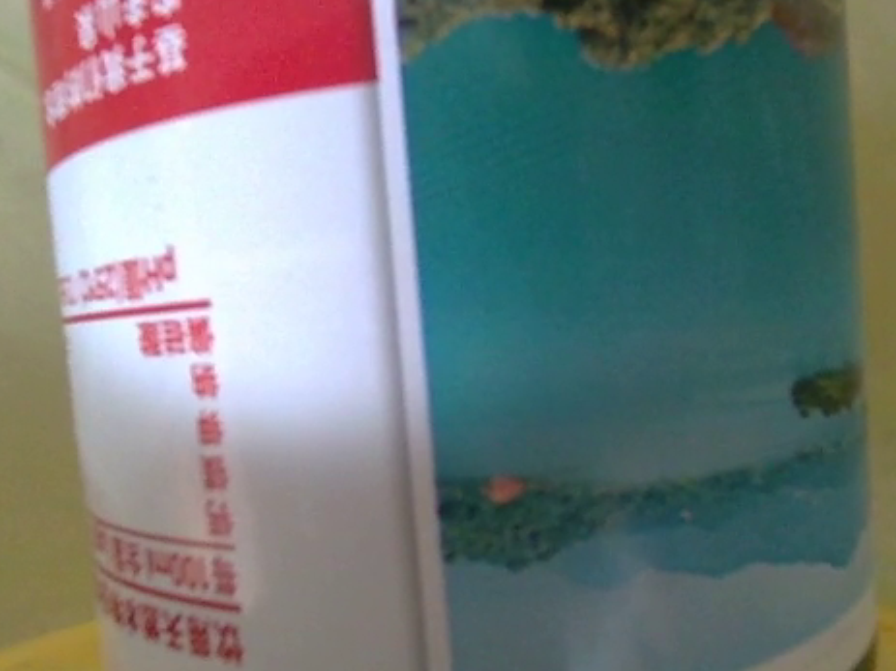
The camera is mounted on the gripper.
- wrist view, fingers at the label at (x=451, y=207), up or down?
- up
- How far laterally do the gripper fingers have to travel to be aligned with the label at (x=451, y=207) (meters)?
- left 0.004 meters
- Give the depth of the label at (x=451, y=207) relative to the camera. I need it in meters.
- 0.052 meters
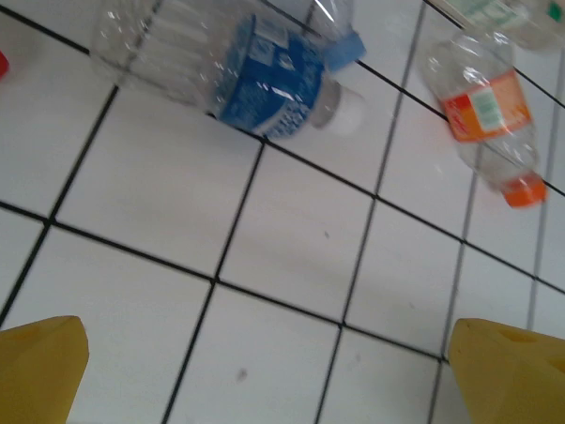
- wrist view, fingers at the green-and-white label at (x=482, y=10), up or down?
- up
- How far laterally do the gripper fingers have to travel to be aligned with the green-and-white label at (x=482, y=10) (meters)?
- right 0.193 meters
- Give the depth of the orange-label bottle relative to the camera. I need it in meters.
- 0.281 meters
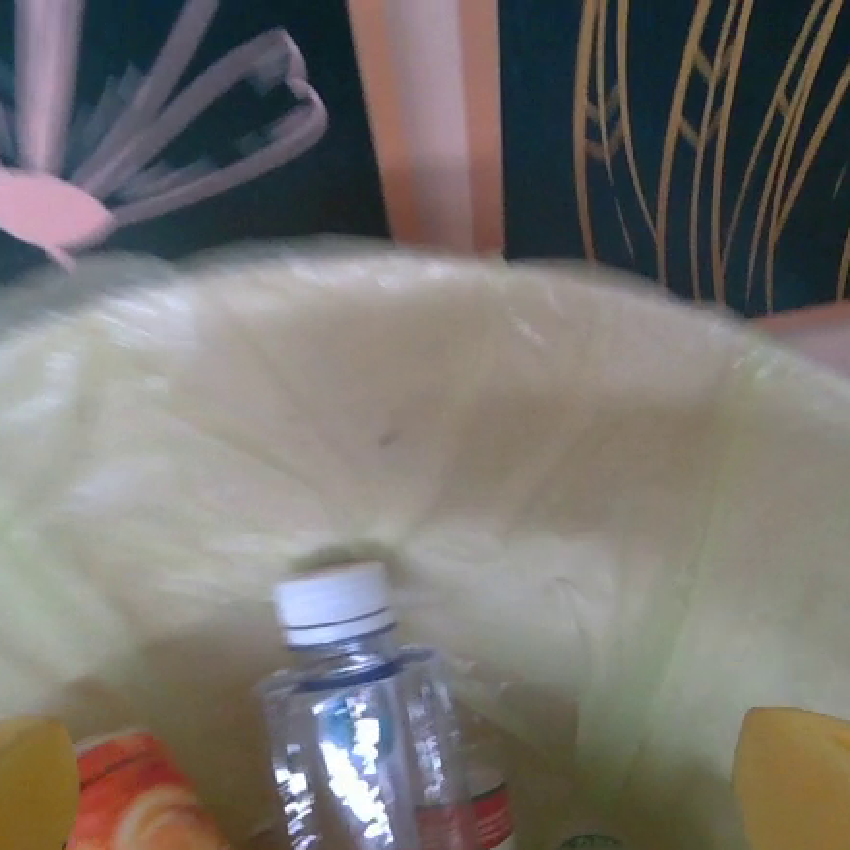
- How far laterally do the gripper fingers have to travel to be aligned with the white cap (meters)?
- left 0.016 meters
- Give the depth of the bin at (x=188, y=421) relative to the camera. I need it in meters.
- 0.168 meters
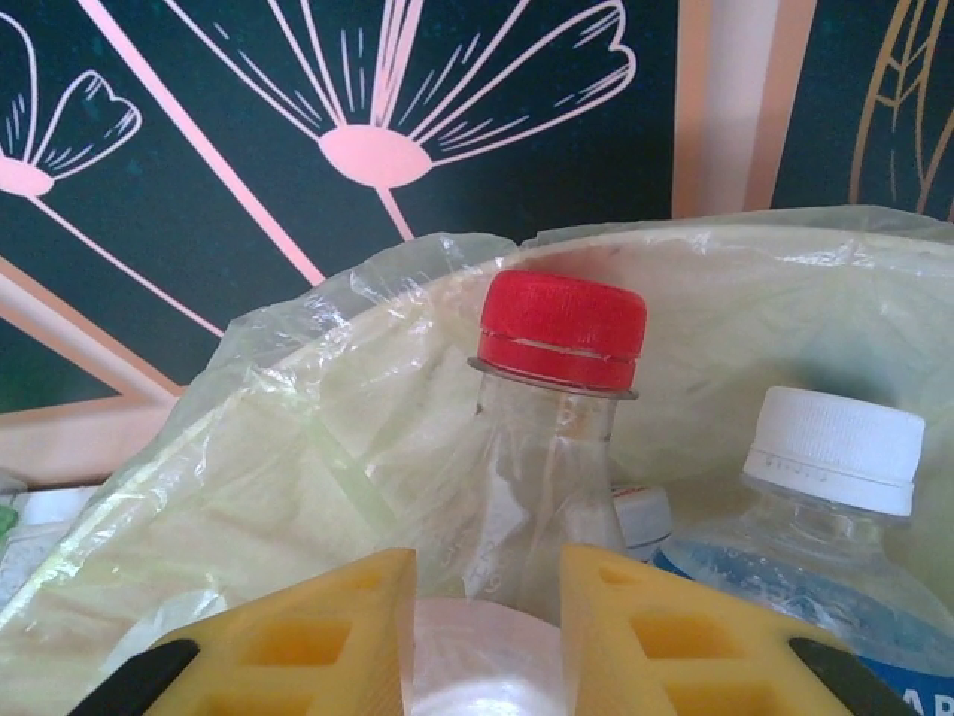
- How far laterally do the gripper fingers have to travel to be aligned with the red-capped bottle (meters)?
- right 0.016 meters
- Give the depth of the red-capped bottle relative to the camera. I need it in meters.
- 0.111 meters
